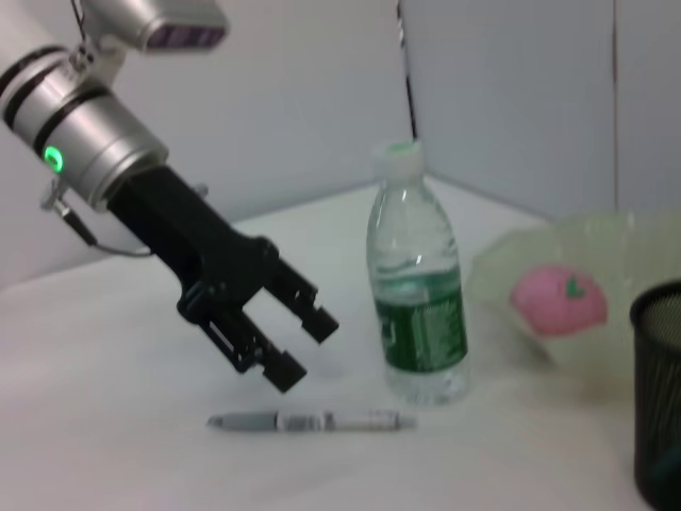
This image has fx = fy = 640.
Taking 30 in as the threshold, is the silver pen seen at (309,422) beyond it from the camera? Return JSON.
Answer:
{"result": false}
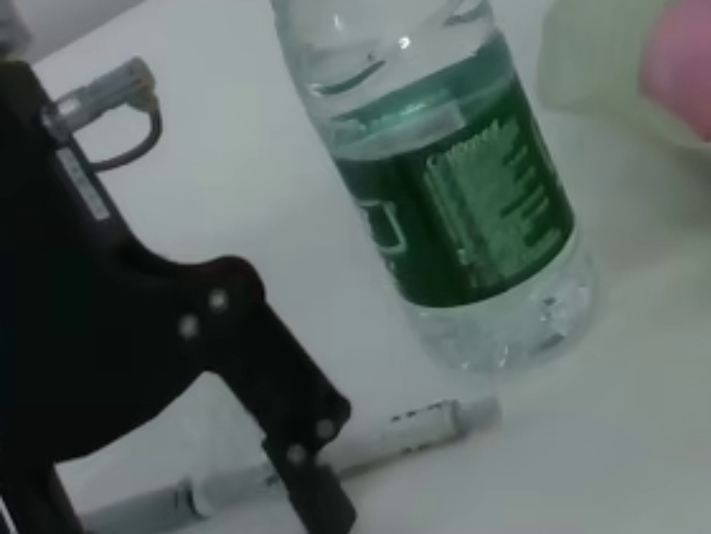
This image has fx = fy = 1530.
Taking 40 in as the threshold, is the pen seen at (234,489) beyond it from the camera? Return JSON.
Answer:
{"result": false}
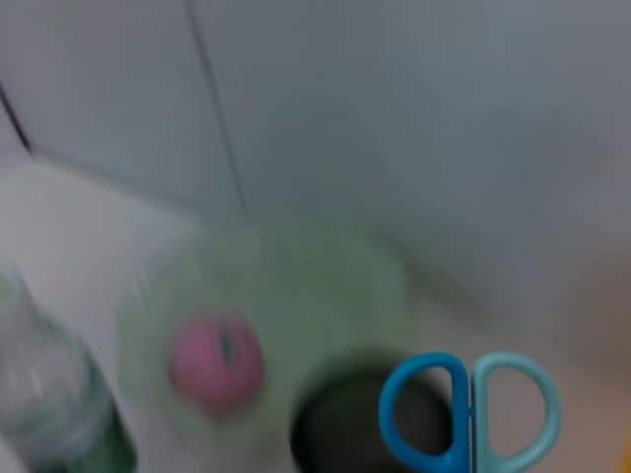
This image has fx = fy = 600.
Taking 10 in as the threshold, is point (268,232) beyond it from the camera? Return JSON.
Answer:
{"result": true}
